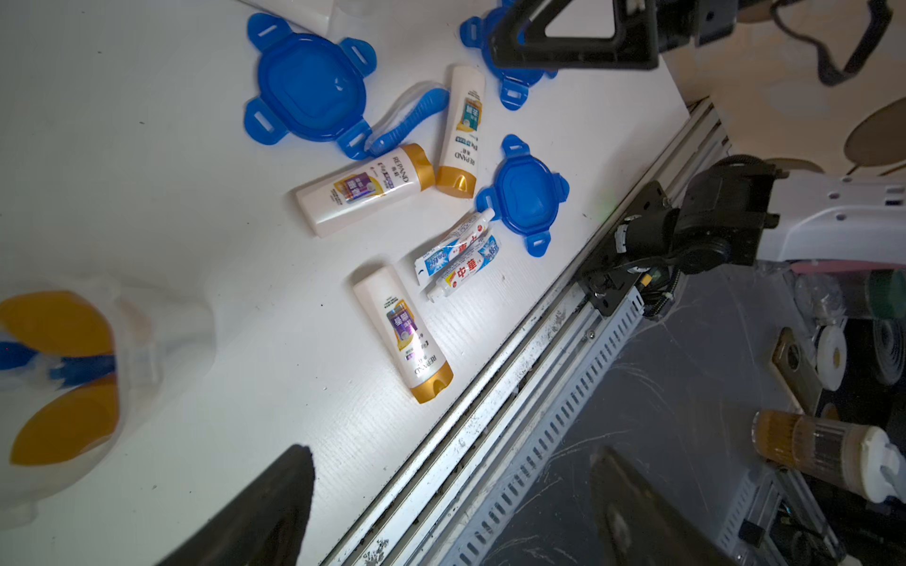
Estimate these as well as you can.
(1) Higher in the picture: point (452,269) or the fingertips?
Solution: Point (452,269).
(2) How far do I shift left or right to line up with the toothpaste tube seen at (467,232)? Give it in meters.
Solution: Right by 0.016 m.
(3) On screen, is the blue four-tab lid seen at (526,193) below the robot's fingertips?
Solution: No.
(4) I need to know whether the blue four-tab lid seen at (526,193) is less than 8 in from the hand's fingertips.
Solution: No.
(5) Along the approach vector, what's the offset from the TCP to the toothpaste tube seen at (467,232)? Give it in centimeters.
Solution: About 23.7 cm.
